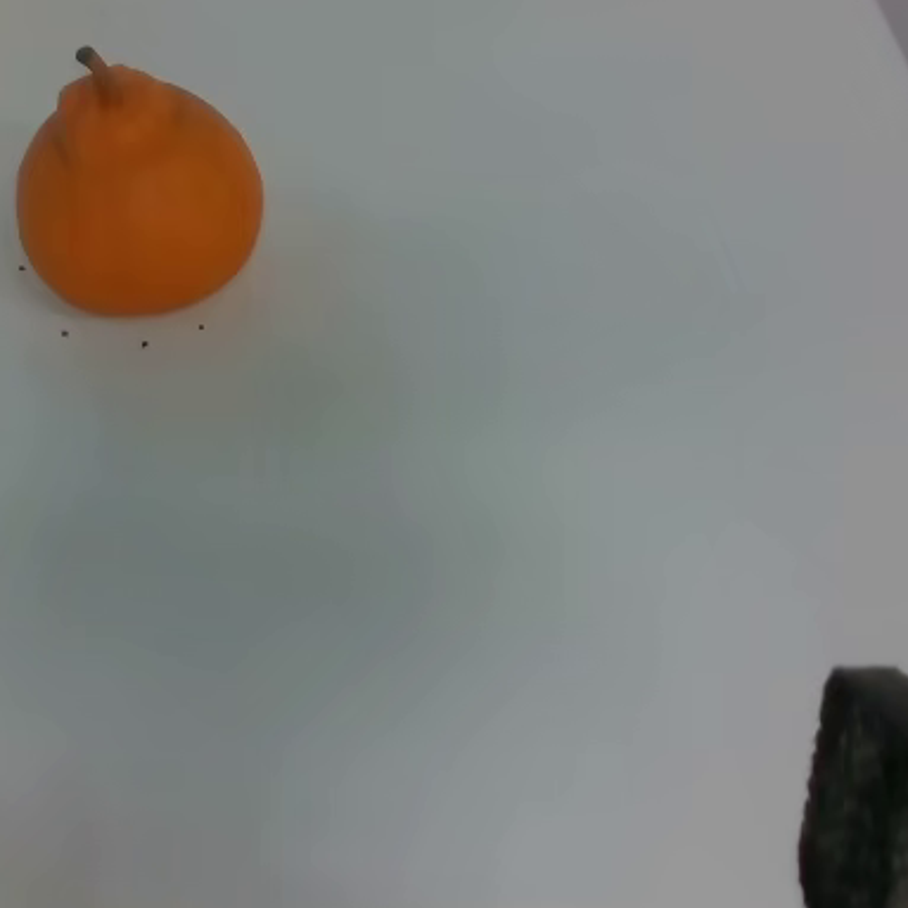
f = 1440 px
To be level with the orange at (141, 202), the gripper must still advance 35.6cm.
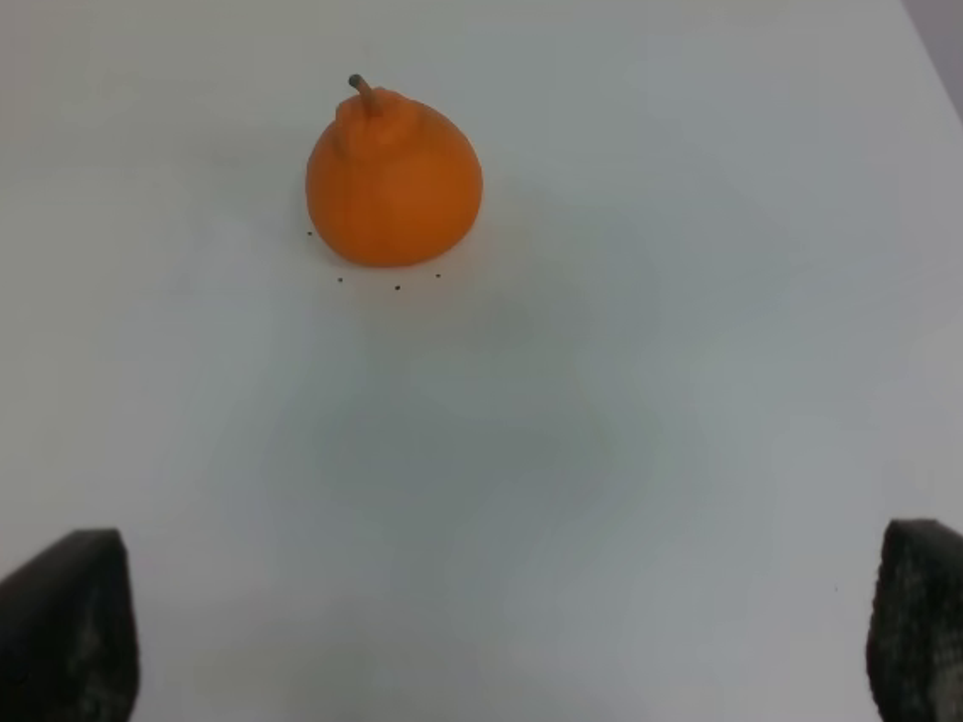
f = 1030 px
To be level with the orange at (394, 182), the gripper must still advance 35.6cm.
